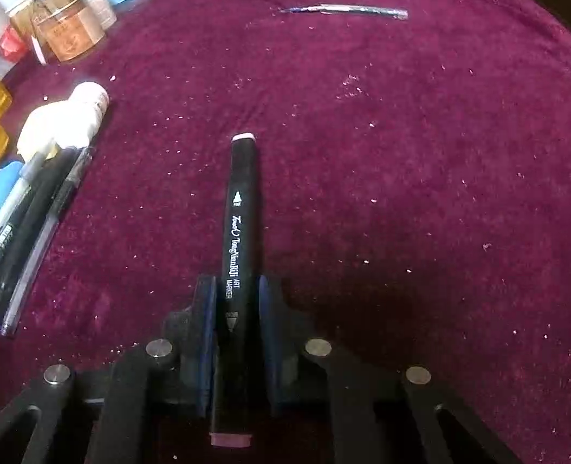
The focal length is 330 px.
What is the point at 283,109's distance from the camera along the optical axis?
19.4 centimetres

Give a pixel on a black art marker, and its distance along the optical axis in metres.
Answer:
(242, 214), 0.141 metres

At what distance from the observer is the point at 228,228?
0.138 meters

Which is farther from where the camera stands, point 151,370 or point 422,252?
point 422,252

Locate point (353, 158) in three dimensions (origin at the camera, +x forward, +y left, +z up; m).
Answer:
(0.163, -0.035, 0.036)

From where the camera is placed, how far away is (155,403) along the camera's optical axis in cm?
6.3

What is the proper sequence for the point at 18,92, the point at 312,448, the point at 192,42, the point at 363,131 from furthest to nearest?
the point at 18,92
the point at 192,42
the point at 363,131
the point at 312,448

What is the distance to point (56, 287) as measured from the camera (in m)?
0.146

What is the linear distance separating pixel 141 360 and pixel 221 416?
4.1 cm

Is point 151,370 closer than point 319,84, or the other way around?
point 151,370

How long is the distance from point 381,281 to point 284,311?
48 millimetres

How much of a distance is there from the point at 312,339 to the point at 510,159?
0.468ft

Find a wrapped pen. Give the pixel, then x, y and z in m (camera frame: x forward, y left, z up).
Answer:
(344,9), at (0.267, -0.066, 0.210)

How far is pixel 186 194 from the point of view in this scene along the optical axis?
0.549 feet

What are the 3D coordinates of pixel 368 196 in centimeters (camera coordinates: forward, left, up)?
(14.9, -3.8, 1.6)

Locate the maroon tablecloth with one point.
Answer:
(420, 170)

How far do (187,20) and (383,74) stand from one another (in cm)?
26.6

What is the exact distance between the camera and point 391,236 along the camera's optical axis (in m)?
0.136

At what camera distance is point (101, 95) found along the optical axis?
0.709ft

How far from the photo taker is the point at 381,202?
0.146 m
